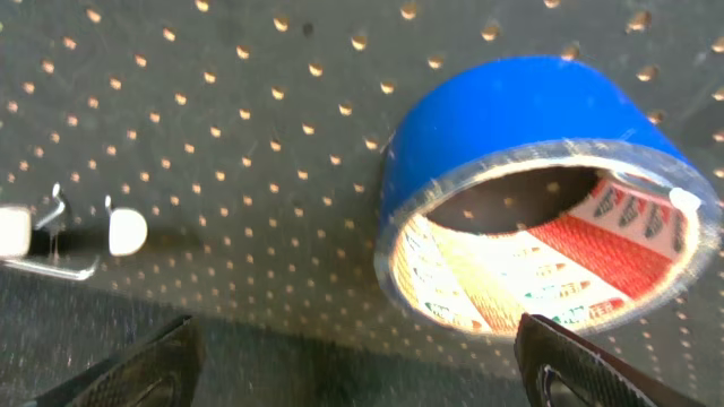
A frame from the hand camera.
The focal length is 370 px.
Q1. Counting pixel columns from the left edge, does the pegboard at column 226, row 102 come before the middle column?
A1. Yes

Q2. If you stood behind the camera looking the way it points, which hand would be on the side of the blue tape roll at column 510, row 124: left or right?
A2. Right

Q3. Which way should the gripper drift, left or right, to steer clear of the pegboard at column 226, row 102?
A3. Right

